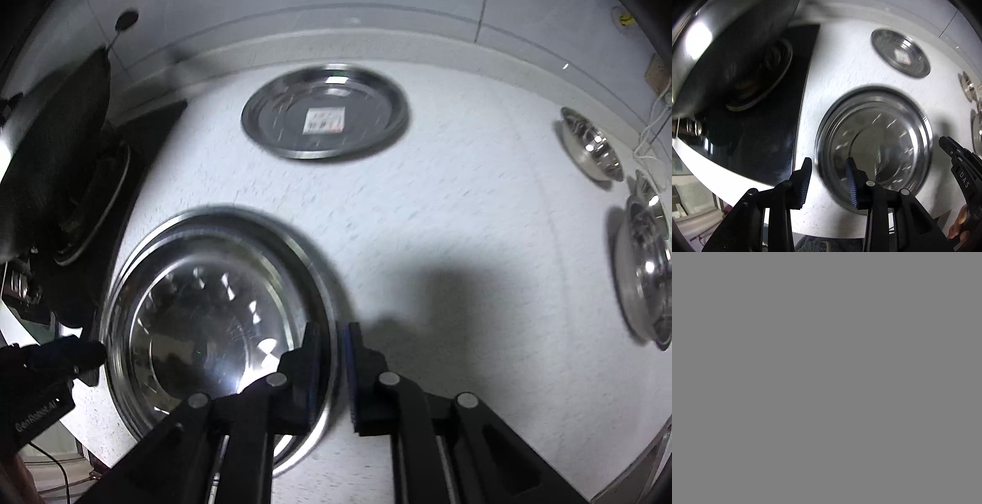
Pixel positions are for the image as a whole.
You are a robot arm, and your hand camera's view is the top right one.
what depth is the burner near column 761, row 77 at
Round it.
Looks like 21 cm.

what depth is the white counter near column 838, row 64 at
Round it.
Looks like 22 cm.

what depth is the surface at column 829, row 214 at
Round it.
Looks like 18 cm.

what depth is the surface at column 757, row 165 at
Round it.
Looks like 19 cm.

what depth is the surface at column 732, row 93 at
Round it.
Looks like 20 cm.

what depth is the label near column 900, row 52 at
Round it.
Looks like 22 cm.

